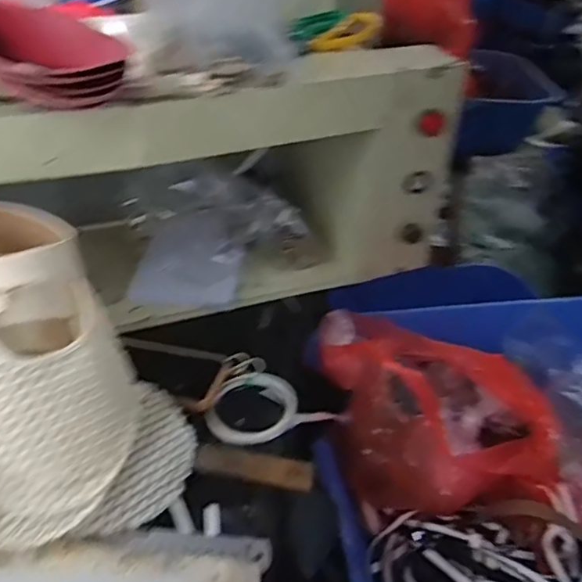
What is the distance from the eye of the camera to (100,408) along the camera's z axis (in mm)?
494

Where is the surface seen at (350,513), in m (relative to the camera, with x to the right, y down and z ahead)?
(0.065, 0.245, 0.676)

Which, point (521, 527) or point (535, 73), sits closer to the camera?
point (521, 527)

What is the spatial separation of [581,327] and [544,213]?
140.4 centimetres

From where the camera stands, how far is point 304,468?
1.811 ft

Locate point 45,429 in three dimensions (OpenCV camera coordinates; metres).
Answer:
(-0.187, 0.106, 0.467)

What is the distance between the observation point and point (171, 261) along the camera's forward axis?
2.588 ft

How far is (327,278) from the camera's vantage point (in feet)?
2.665

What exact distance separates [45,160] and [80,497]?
0.305 meters

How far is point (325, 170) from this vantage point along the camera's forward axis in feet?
2.518

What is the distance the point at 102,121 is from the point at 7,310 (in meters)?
0.212

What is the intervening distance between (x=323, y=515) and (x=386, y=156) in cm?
40.8

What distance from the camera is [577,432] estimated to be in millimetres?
756

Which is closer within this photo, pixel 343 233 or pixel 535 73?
pixel 343 233

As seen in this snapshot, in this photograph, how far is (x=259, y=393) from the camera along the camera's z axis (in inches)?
25.25

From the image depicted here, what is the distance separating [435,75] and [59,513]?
0.557m

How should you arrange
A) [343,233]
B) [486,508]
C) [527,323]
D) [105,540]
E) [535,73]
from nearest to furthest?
[105,540], [486,508], [343,233], [527,323], [535,73]

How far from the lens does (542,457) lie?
0.769 metres

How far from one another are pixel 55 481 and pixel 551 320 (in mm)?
731

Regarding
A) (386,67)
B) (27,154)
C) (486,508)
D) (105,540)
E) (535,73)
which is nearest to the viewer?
(105,540)

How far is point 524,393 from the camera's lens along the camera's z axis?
76.2 centimetres

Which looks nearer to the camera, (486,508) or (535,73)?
(486,508)

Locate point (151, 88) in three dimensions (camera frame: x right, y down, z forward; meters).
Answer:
(-0.133, -0.194, 0.583)
